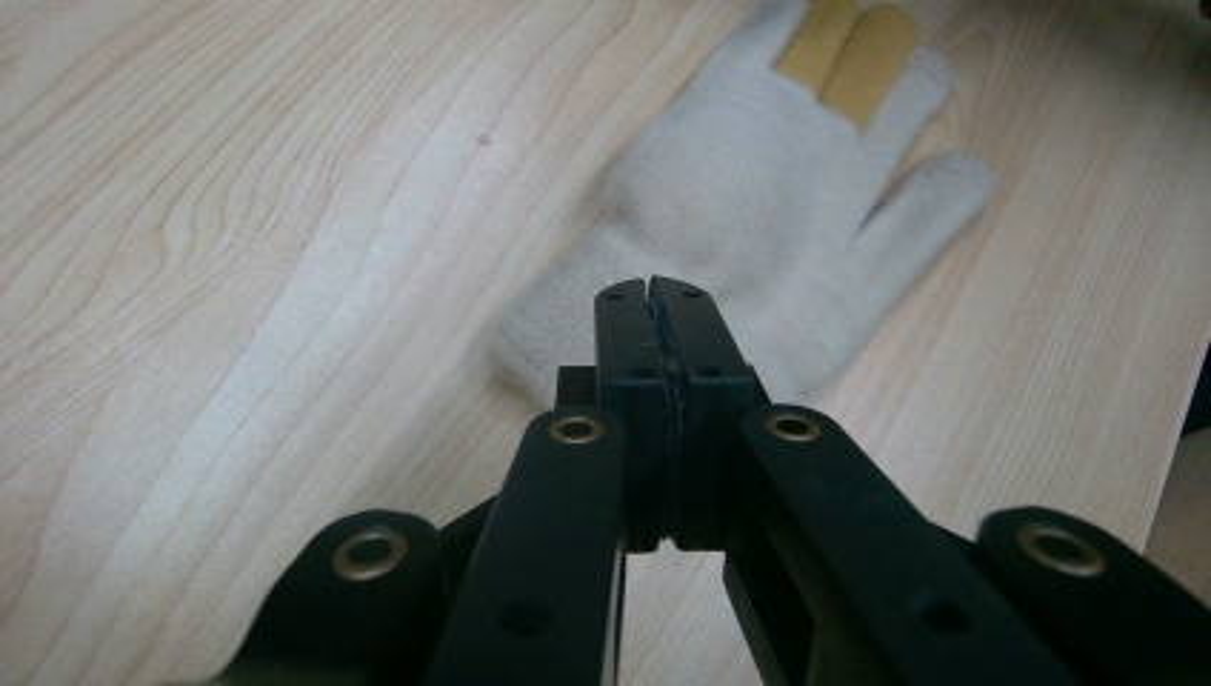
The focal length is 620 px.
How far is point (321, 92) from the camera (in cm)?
19.1
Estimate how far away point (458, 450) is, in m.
0.163
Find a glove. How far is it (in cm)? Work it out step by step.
Pixel: (749, 210)
Edges: (635, 142), (866, 338)
Span in the image = √((866 − 635)² + (338 − 142)²) = 303 px
Real span ≈ 9.2 cm
Depth = focal length × real span ÷ span in the image = 620 × 9.2 ÷ 303 = 18.8 cm
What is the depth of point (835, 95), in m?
0.206
